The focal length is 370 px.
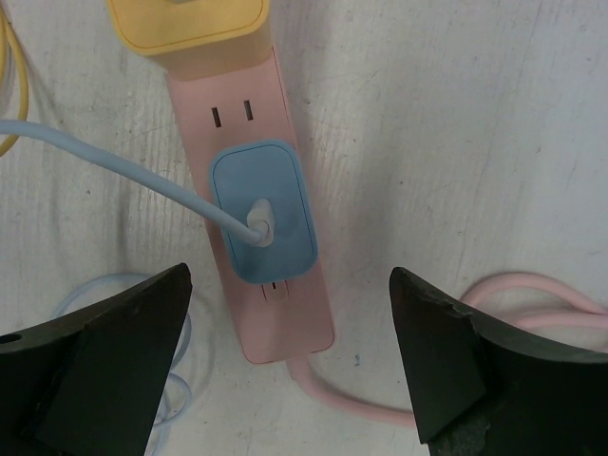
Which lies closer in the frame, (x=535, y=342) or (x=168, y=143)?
(x=535, y=342)

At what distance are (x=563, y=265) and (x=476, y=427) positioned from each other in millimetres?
160

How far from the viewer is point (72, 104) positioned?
16.6cm

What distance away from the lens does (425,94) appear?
17.3 cm

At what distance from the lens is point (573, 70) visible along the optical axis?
0.175 metres

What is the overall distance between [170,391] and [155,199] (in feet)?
0.342

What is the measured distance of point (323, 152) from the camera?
6.96 inches

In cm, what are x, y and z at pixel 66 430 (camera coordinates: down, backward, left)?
(4.0, -7.5, 4.9)

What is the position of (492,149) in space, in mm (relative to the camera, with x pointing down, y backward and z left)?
(-41, -181, -92)

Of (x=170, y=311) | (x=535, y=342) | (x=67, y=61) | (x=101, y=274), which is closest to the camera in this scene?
(x=535, y=342)

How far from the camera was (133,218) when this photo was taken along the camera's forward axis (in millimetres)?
178

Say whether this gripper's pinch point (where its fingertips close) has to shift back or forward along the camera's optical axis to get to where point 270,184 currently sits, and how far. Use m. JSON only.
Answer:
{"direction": "back", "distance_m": 0.039}

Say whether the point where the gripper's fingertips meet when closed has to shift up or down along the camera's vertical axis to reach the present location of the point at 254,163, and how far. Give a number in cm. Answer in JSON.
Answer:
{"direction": "up", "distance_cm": 3.7}

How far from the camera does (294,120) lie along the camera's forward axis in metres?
0.173

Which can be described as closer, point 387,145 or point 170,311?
point 170,311

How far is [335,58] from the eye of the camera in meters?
0.168

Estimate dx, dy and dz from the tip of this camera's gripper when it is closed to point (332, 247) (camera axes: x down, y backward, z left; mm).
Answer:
(-10, -38, -20)

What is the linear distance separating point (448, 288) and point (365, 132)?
0.303 ft

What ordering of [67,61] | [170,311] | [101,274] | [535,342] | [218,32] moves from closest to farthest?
[535,342], [218,32], [170,311], [67,61], [101,274]

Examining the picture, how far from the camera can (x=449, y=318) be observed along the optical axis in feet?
0.303

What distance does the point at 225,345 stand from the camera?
0.642 ft

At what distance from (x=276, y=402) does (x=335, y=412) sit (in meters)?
0.034

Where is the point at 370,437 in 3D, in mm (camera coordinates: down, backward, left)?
(118, -213, -38)

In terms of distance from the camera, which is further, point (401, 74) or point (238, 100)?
point (401, 74)

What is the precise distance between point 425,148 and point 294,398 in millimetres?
149

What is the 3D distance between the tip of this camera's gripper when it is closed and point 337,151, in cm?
6.6

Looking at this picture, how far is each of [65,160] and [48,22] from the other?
5.8 cm
